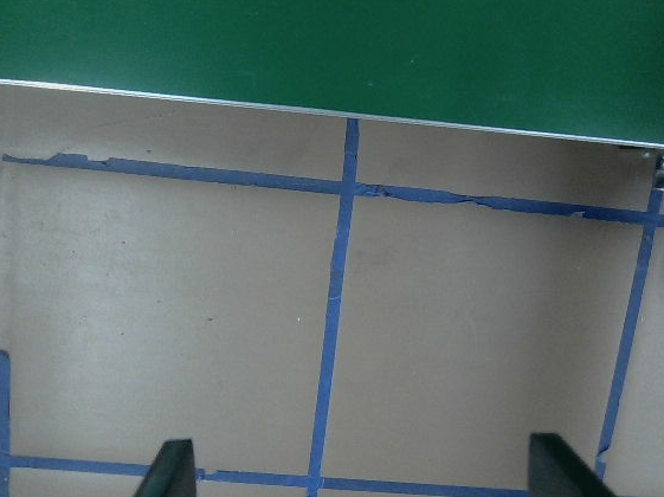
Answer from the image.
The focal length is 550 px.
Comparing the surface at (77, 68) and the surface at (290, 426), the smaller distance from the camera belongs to the surface at (77, 68).
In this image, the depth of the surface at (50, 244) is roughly 15.8 in.
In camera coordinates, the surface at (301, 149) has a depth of 15.8 in.
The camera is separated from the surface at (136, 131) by 15.4 in.
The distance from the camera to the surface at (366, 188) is 16.2 in.
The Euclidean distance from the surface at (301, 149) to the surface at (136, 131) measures 4.7 in.
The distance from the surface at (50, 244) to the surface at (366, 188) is 9.4 in.
